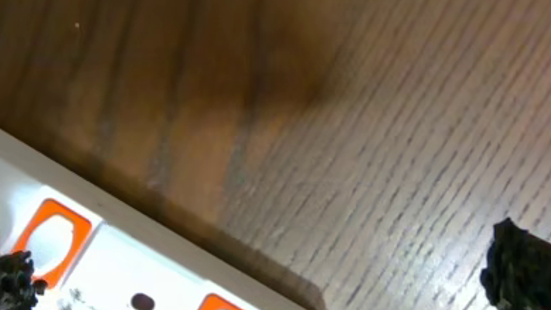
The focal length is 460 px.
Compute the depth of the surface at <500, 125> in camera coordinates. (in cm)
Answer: 14.9 centimeters
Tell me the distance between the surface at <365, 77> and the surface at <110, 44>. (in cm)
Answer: 7.9 centimeters
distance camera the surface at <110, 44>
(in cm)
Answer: 13.5 centimeters
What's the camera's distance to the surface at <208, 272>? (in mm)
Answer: 140 millimeters
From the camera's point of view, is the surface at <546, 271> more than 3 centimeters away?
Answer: Yes
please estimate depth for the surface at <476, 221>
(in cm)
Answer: 15.6 centimeters
